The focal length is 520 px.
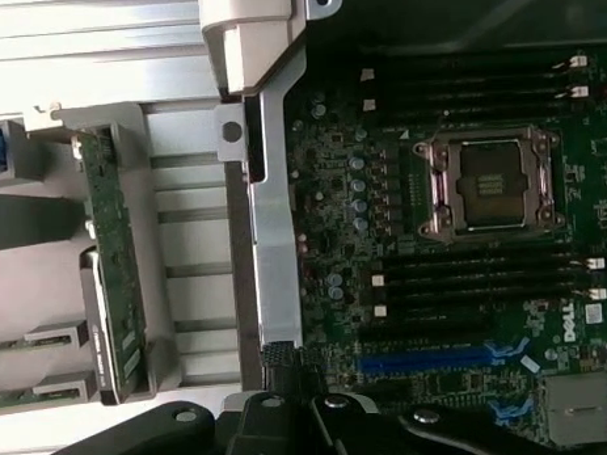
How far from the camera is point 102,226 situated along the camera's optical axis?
287 mm

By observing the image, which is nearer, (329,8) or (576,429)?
(329,8)

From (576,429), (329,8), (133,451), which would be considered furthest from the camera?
(576,429)

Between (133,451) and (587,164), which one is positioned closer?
(133,451)

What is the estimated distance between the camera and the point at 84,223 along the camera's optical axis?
0.353 m

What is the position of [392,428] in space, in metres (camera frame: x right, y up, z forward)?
(0.016, -0.037, 0.099)

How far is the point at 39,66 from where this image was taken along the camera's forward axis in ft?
1.150

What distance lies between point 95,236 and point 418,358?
0.228 m

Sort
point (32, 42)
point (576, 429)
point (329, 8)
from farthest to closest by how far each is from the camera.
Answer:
point (576, 429)
point (32, 42)
point (329, 8)

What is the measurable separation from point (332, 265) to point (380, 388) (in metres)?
0.091

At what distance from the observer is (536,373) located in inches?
14.77

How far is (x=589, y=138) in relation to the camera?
370 millimetres

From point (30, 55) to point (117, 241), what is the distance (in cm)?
16.1

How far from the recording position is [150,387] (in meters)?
0.328

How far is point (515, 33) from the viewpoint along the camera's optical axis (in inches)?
12.94

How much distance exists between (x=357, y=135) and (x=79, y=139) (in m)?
0.178

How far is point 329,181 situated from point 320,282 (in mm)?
69

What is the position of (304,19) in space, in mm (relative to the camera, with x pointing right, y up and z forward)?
(0, 84, 203)

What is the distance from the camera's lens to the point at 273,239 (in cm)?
20.5

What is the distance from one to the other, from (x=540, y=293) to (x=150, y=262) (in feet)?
0.889

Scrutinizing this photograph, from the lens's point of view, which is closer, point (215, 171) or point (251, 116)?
point (251, 116)

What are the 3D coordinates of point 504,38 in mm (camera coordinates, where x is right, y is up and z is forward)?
(130, 123, 339)

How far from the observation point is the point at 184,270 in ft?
1.204
